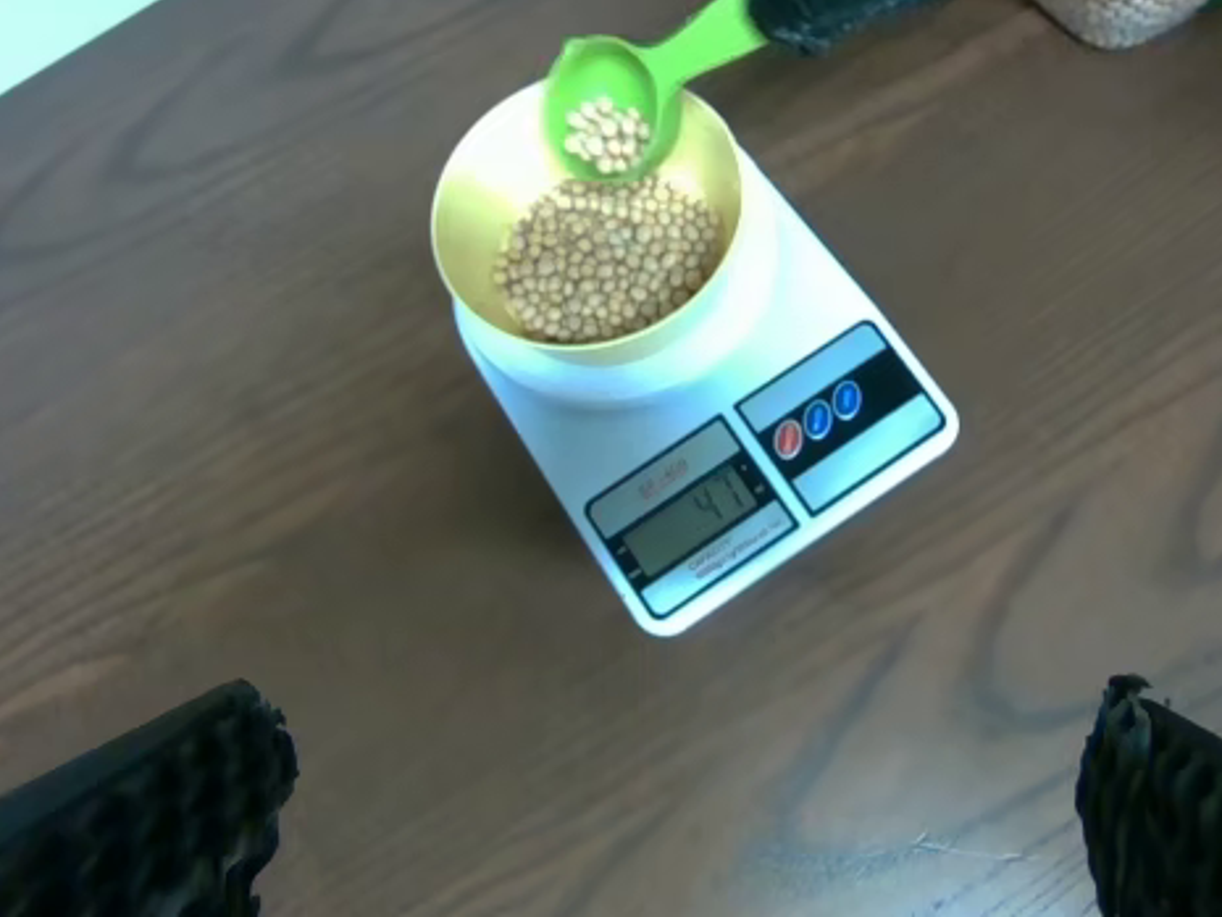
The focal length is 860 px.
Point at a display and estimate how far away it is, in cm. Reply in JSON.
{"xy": [718, 500], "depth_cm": 33.9}
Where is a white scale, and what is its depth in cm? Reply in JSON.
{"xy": [787, 416], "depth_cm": 34.5}
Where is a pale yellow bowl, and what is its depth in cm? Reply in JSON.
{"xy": [503, 169], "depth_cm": 34.6}
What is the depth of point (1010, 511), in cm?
34.2
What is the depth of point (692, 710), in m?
0.33
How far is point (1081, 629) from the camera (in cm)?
32.4
